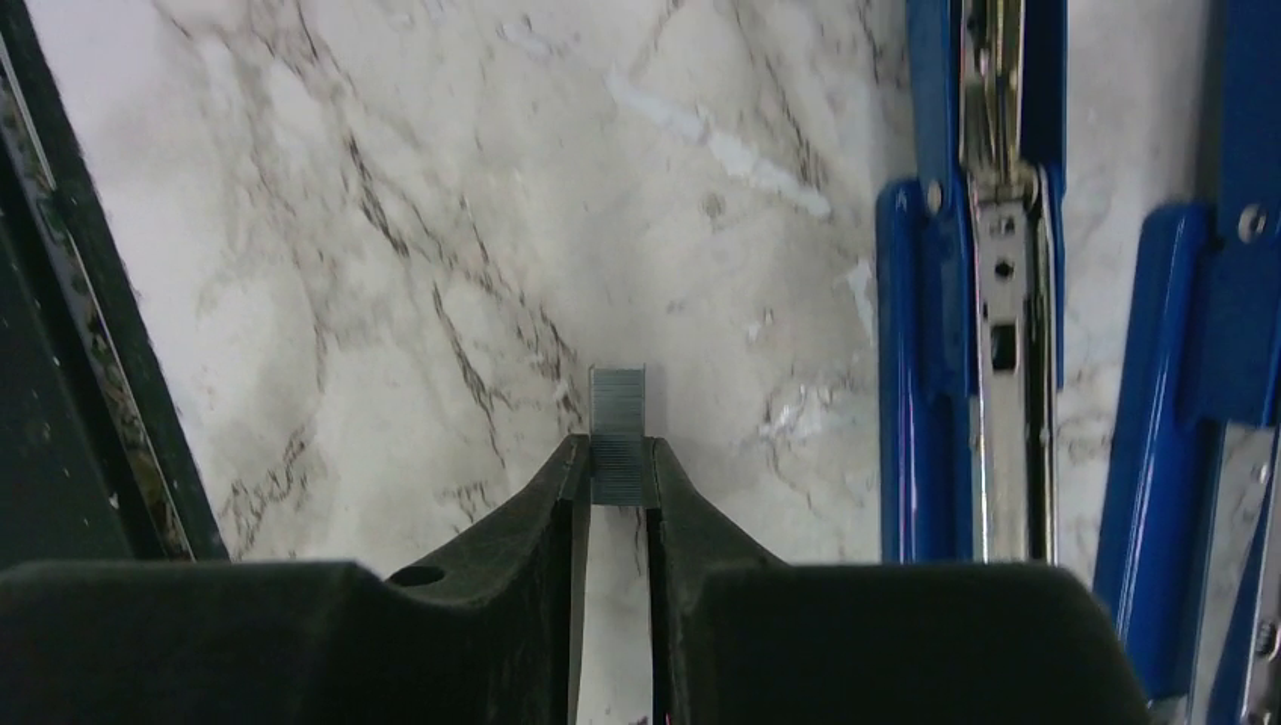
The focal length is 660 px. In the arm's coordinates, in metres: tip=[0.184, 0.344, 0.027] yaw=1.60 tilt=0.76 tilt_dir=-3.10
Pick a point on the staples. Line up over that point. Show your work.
Staples: at (617, 416)
Spot straight below the gripper: (623, 438)
Gap right in the picture ≈ -0.001 m
Gap up in the picture ≈ 0.006 m
Picture right, in the arm's axes = (cos(yaw), sin(yaw)) = (cos(1.60), sin(1.60)) = (-0.029, 1.000)
Picture up, in the arm's axes = (-sin(yaw), cos(yaw)) = (-1.000, -0.029)
Move = gap right × picture right + gap up × picture up = -0.001 × (-0.029, 1.000) + 0.006 × (-1.000, -0.029) = (-0.006, -0.001) m
Target = tip + move = (0.184, 0.344) + (-0.006, -0.001) = (0.178, 0.343) m
Length of the move = √((-0.006)² + (-0.001)²) = 0.006 m
Already lined up (within 0.02 m)? 0.006 < 0.02, so yes
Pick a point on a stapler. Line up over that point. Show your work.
Stapler: at (914, 379)
Spot straight below the gripper: (623, 438)
Gap right in the picture ≈ 0.067 m
Gap up in the picture ≈ 0.015 m
Picture right, in the arm's axes = (cos(yaw), sin(yaw)) = (cos(1.60), sin(1.60)) = (-0.029, 1.000)
Picture up, in the arm's axes = (-sin(yaw), cos(yaw)) = (-1.000, -0.029)
Move = gap right × picture right + gap up × picture up = 0.067 × (-0.029, 1.000) + 0.015 × (-1.000, -0.029) = (-0.017, 0.067) m
Target = tip + move = (0.184, 0.344) + (-0.017, 0.067) = (0.167, 0.411) m
Length of the move = √((-0.017)² + 0.067²) = 0.069 m
Already lined up (within 0.02 m)? 0.069 ≥ 0.02, so no
